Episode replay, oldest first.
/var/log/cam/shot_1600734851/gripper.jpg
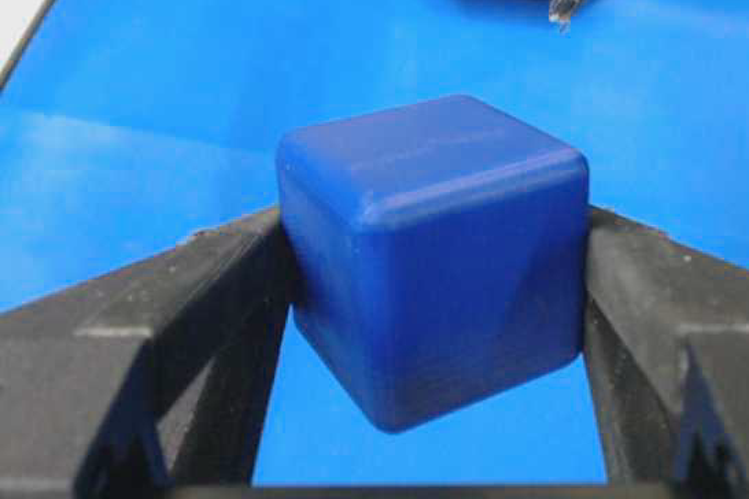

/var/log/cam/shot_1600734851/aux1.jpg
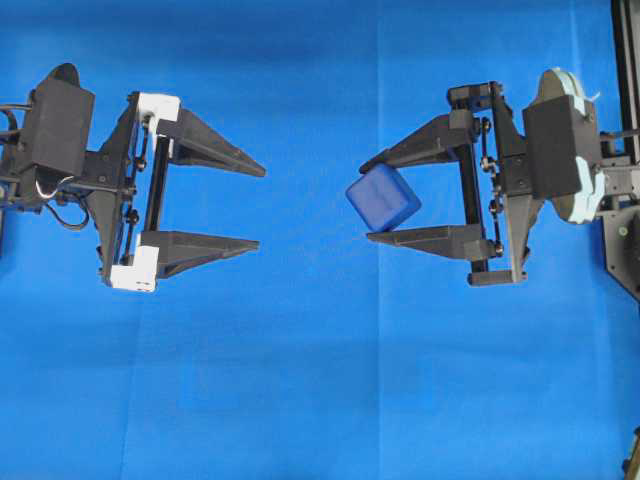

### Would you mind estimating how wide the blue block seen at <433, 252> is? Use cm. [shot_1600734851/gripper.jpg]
4.5

